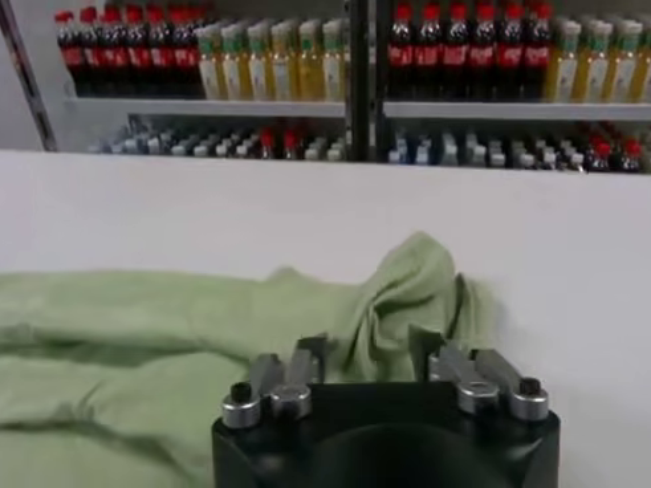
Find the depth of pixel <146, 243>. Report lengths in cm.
about 41.8 centimetres
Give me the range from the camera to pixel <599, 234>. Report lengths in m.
about 0.382 metres
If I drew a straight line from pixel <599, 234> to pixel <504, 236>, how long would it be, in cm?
about 9.0 centimetres
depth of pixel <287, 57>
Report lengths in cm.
about 122.5 centimetres
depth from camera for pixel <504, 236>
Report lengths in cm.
about 38.9 centimetres
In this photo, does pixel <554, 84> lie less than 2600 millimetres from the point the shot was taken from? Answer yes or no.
yes
